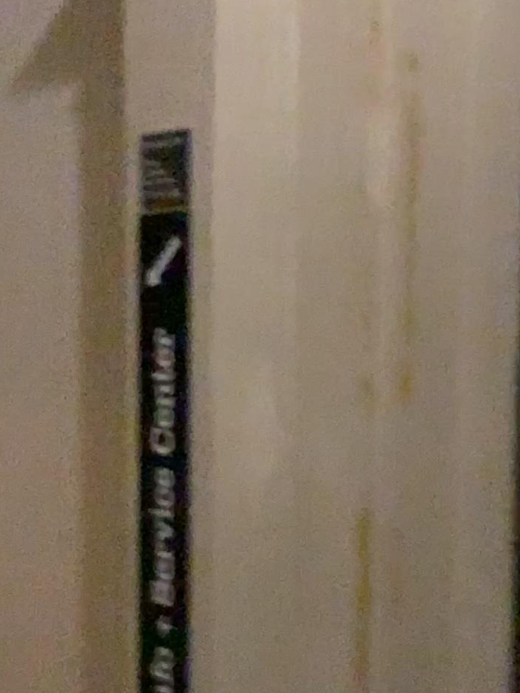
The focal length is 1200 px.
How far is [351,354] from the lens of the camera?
3232mm

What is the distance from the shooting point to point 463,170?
3.23 metres

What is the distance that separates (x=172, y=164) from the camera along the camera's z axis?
3.24m

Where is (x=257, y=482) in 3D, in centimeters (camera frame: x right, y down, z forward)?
(-1, 38, 329)

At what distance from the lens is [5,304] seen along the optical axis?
14.6 ft

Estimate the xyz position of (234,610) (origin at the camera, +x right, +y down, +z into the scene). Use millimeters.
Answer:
(-71, 730, 3273)

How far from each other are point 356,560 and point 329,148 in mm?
1116

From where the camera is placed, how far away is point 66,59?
4181 millimetres

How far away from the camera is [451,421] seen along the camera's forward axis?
326cm

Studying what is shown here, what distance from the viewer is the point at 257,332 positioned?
10.8 ft

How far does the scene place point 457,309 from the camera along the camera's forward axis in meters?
3.24

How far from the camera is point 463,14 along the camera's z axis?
323cm

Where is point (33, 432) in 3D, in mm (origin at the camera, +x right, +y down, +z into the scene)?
(-818, 312, 4349)
